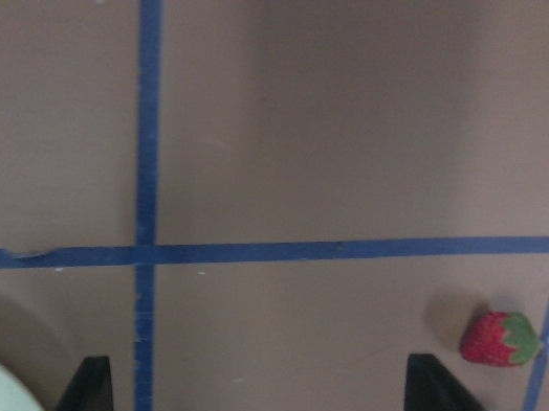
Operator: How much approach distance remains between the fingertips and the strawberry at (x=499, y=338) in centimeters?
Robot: Roughly 9.7 cm.
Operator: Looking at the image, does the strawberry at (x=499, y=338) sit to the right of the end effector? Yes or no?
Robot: Yes.
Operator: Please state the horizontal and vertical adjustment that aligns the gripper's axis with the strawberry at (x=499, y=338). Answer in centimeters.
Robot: 13.2 cm right and 2.8 cm down.
